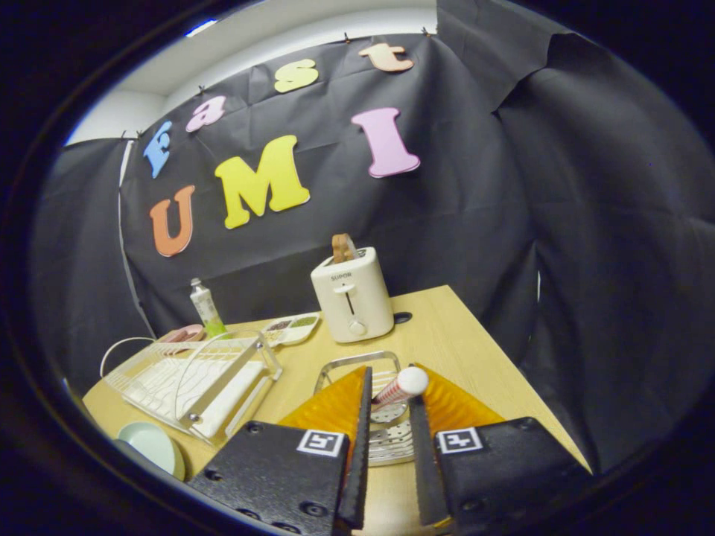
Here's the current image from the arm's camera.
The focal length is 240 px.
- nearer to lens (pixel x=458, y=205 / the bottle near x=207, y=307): The bottle near x=207, y=307
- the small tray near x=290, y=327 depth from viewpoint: 57 centimeters
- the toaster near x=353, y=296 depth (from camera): 40 centimeters
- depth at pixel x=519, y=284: 68 centimeters
